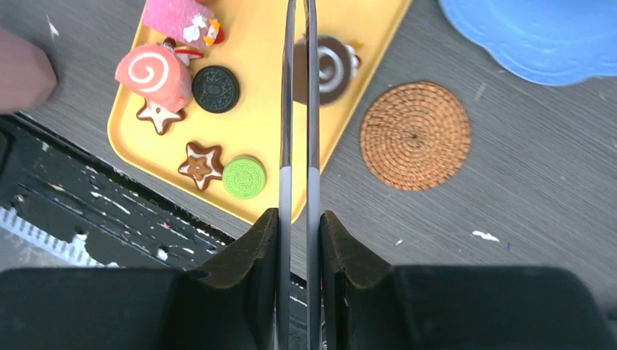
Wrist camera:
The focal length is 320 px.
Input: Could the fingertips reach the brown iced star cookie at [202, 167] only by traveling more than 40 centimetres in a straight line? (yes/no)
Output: No.
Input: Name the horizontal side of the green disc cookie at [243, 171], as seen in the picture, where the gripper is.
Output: Right.
